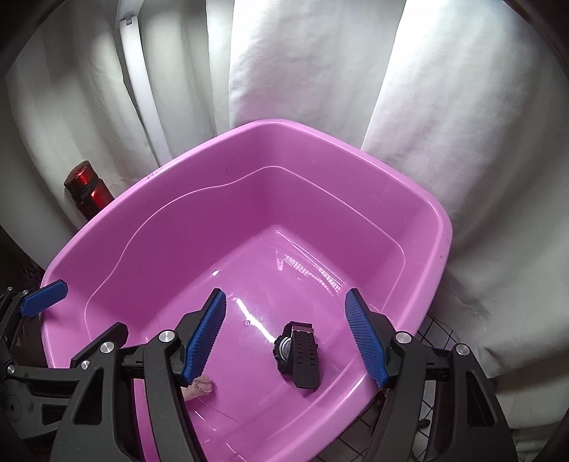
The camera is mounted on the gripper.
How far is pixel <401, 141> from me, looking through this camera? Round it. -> 17cm.
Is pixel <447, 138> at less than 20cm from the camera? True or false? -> True.
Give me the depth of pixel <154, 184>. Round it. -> 19cm.
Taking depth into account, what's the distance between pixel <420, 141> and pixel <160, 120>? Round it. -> 40cm.
